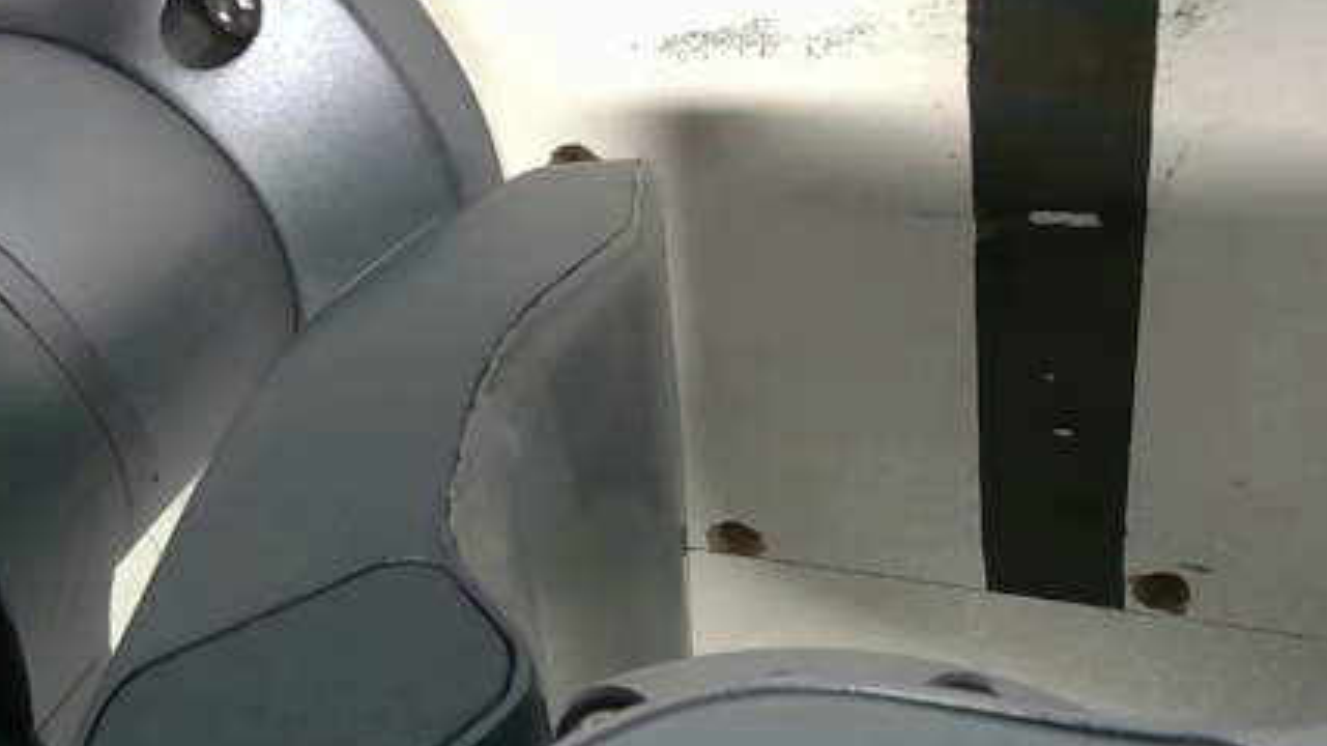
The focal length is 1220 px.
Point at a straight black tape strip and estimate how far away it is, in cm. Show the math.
Location: (1061, 4)
Endpoints: (968, 73), (1154, 73)
Size in pixels = 1154 - 968 = 186 px
Actual size ≈ 2.0 cm
Depth = focal length * actual size / size in pixels = 1220 * 2.0 / 186 = 13.1 cm
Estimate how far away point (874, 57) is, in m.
0.142
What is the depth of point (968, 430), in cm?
17.0
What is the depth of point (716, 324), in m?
0.174
